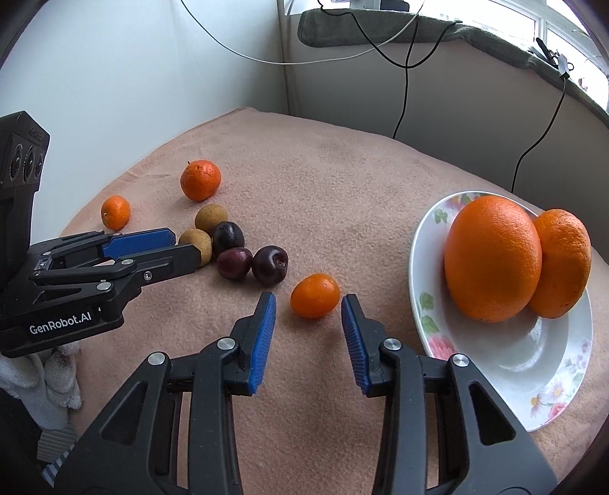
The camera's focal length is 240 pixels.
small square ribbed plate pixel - can't see any small square ribbed plate
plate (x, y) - column 430, row 244
